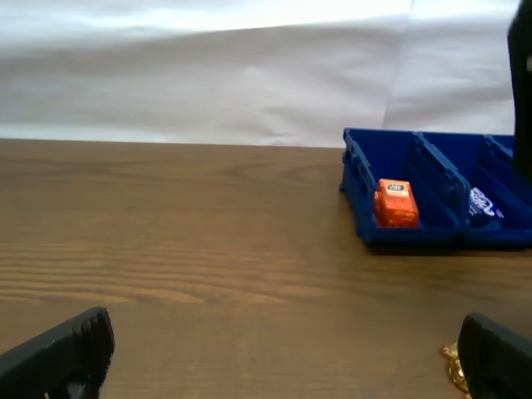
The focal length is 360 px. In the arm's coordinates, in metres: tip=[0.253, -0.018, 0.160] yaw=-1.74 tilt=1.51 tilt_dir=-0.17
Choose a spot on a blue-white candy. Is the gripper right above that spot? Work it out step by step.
Blue-white candy: at (482, 204)
Where the gripper would land: below the image
Error right in the image ≈ 0.230 m
Error up in the image ≈ 0.312 m
Image right, in the arm's axes = (cos(yaw), sin(yaw)) = (cos(-1.74), sin(-1.74)) = (-0.168, -0.986)
Image up, in the arm's axes = (-sin(yaw), cos(yaw)) = (0.986, -0.168)
Move = error right * image right + error up * image up = 0.230 * (-0.168, -0.986) + 0.312 * (0.986, -0.168) = (0.269, -0.279) m
New position = tip + move = (0.253, -0.018) + (0.269, -0.279) = (0.522, -0.297) m
Length of the move = sqrt(0.269^2 + (-0.279)^2) = 0.388 m
Lined up (within 0.02 m)? 0.388 >= 0.02, so no
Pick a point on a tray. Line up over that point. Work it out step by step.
Tray: at (436, 226)
Where the gripper would land: below the image
Error right in the image ≈ 0.169 m
Error up in the image ≈ 0.280 m
Image right, in the arm's axes = (cos(yaw), sin(yaw)) = (cos(-1.74), sin(-1.74)) = (-0.168, -0.986)
Image up, in the arm's axes = (-sin(yaw), cos(yaw)) = (0.986, -0.168)
Move = error right * image right + error up * image up = 0.169 * (-0.168, -0.986) + 0.280 * (0.986, -0.168) = (0.248, -0.214) m
New position = tip + move = (0.253, -0.018) + (0.248, -0.214) = (0.501, -0.232) m
Length of the move = sqrt(0.248^2 + (-0.214)^2) = 0.328 m
Lined up before moving (within 0.02 m)? 0.328 >= 0.02, so no
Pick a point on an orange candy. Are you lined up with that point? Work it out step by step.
Orange candy: at (395, 204)
Where the gripper would land: below the image
Error right in the image ≈ 0.118 m
Error up in the image ≈ 0.279 m
Image right, in the arm's axes = (cos(yaw), sin(yaw)) = (cos(-1.74), sin(-1.74)) = (-0.168, -0.986)
Image up, in the arm's axes = (-sin(yaw), cos(yaw)) = (0.986, -0.168)
Move = error right * image right + error up * image up = 0.118 * (-0.168, -0.986) + 0.279 * (0.986, -0.168) = (0.255, -0.163) m
New position = tip + move = (0.253, -0.018) + (0.255, -0.163) = (0.508, -0.181) m
Length of the move = sqrt(0.255^2 + (-0.163)^2) = 0.303 m
Lined up (within 0.02 m)? 0.303 >= 0.02, so no
